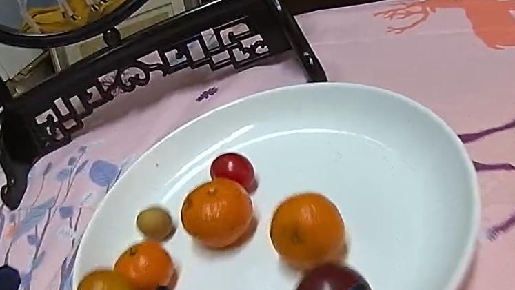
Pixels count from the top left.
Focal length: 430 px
(1) Which lateral direction should the smaller orange citrus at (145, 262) be displaced in so that it is horizontally centred in the frame, the camera remaining stationary?
Solution: right
(2) For grasp planning: is the width of the large round orange mandarin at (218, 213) more than 0.07 meters? Reply YES or NO.
Solution: NO
(3) In camera-relative terms, what left/right, up/down and forward/back movement carries the large round orange mandarin at (218, 213) to the position of the smaller orange citrus at (145, 262)? I need it in metres. Positive means right and up and forward.
Solution: -0.04, -0.03, -0.01
